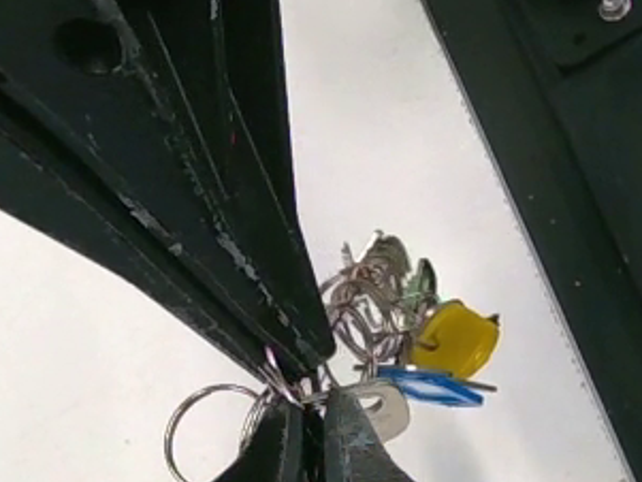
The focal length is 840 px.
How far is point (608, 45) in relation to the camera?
1.292ft

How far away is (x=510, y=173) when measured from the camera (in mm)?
412

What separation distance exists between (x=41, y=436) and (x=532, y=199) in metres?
0.332

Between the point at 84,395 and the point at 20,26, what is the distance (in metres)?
0.437

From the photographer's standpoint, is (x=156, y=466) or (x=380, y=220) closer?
(x=380, y=220)

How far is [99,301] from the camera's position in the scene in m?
0.521

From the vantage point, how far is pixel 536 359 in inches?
15.11

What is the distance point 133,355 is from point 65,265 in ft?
0.286

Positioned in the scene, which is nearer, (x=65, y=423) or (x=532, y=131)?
(x=532, y=131)

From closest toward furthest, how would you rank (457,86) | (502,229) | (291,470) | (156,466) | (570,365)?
(291,470), (570,365), (502,229), (457,86), (156,466)

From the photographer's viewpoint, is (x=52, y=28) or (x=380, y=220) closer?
(x=52, y=28)

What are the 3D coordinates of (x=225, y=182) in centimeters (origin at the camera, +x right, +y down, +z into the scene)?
(-1.6, -1.0, 14.2)

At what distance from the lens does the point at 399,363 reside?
18.8 centimetres

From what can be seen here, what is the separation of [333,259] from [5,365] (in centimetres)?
24.9

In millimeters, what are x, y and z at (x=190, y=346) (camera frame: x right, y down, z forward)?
(-75, 61, 479)

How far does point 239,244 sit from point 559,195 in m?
0.286

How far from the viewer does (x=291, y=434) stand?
117 mm

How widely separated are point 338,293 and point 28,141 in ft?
0.245

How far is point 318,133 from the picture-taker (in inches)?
18.58

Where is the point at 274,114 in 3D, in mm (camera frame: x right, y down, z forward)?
(-9, -24, 164)

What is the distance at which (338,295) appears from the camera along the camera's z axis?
17.5 centimetres

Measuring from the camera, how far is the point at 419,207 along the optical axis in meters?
0.431

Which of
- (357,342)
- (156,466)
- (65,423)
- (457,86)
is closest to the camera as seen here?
(357,342)
